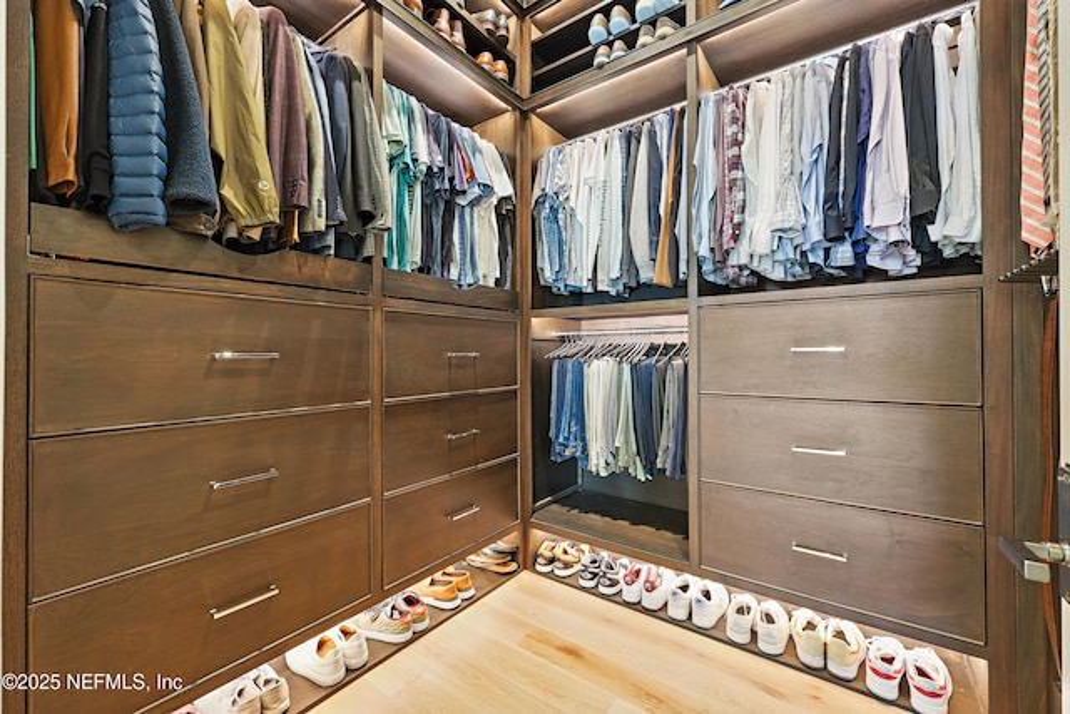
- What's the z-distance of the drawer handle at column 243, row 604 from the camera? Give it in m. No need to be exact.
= 1.2
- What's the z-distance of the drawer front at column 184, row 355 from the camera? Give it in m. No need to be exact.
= 1.1
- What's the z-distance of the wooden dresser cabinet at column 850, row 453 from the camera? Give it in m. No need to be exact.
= 1.3
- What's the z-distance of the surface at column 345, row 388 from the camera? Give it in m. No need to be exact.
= 1.4
